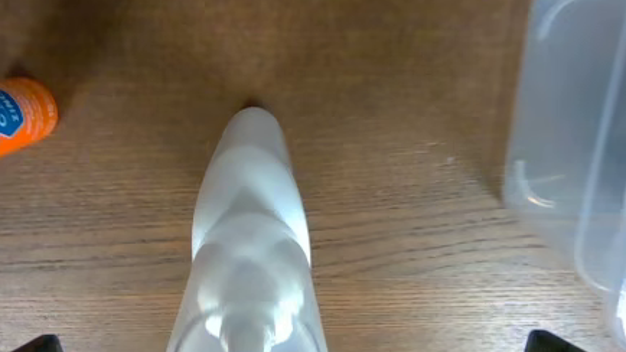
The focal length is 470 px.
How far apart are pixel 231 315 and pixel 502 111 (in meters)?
0.180

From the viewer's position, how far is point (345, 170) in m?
0.222

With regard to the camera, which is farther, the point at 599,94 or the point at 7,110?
the point at 599,94

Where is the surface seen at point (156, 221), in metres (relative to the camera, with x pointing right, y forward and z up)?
(-0.075, 0.220, -0.022)

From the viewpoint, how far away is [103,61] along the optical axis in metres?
0.200

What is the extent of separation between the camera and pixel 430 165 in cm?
22.4

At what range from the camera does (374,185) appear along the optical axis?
0.737ft

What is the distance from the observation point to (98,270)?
0.734 feet

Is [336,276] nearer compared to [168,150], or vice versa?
[168,150]

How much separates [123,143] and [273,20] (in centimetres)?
8.6

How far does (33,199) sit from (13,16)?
0.080 m

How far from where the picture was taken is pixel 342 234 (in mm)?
230

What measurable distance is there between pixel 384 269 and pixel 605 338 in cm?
13.4

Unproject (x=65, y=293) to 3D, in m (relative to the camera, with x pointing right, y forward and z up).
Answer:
(-0.123, 0.225, -0.058)

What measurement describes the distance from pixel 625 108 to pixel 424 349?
0.154m

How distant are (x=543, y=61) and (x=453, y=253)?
0.099 metres

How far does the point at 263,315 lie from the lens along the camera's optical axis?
8.4 centimetres

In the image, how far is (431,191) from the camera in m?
0.227

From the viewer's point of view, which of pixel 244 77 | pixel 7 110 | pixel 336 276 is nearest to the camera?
pixel 7 110

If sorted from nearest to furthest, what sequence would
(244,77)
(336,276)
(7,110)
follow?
(7,110) < (244,77) < (336,276)

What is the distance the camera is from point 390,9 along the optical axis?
0.205 meters

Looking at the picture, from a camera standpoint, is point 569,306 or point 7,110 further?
point 569,306

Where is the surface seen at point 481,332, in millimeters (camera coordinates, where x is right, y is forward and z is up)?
(90, 251, -84)
